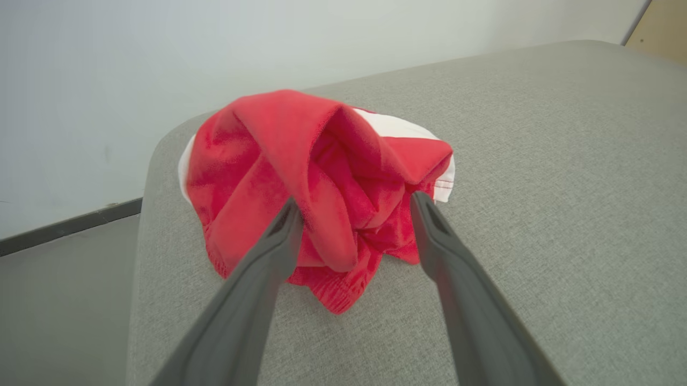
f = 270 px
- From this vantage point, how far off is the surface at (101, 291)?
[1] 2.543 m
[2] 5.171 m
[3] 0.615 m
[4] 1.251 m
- 3
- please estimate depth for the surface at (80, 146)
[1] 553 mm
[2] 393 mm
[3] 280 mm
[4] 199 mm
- 1
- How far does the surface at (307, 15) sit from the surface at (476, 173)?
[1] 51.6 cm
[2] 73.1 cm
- 1
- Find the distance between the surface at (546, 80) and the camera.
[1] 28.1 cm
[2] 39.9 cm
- 2
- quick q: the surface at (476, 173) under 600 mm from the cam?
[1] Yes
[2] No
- 1
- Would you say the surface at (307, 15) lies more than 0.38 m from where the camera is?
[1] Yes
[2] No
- 1
